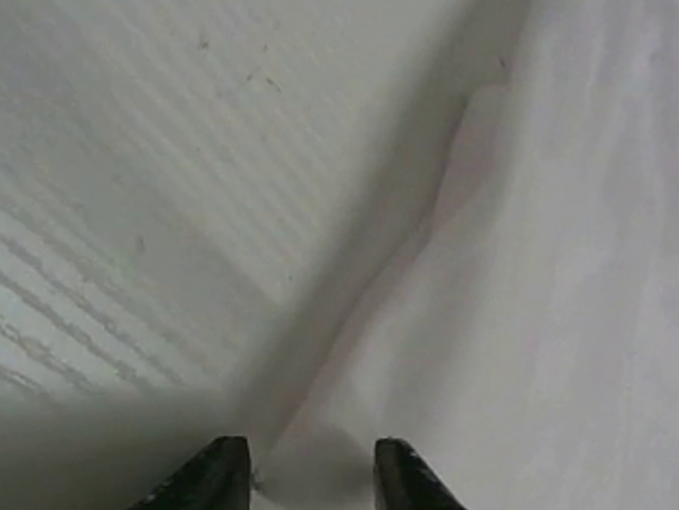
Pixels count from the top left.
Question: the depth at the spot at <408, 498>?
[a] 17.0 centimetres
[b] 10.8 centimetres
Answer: [b]

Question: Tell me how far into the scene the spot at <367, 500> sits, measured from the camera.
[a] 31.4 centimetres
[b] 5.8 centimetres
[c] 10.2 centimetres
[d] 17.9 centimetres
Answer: [d]

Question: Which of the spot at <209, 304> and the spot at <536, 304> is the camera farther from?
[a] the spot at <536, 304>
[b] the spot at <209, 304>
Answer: [a]

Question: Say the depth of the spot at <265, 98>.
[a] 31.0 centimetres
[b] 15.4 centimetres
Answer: [b]

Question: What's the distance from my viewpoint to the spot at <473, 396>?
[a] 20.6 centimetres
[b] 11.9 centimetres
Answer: [a]

